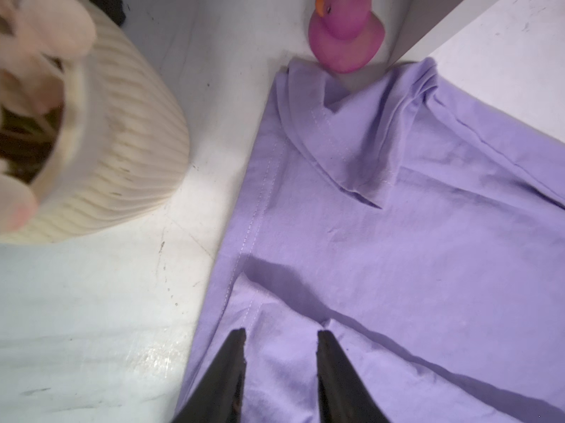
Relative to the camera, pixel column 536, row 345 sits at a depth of 20 centimeters.
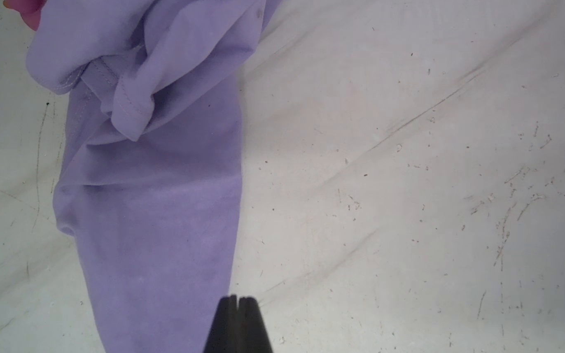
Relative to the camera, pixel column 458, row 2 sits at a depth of 24 centimeters.
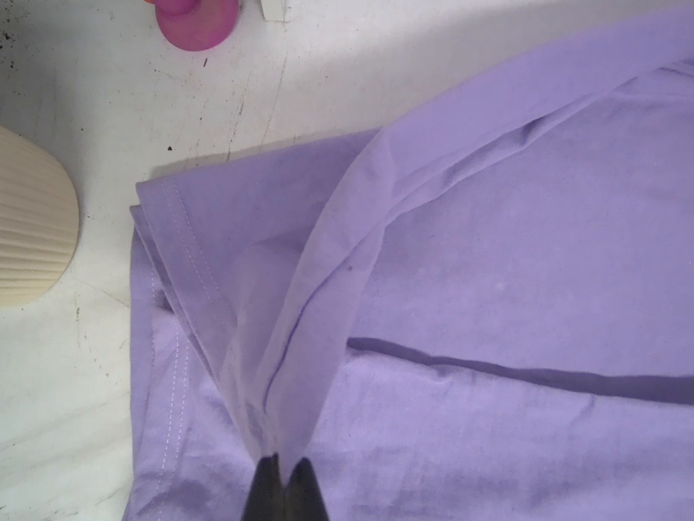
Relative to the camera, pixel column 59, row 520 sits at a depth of 18 centimeters.
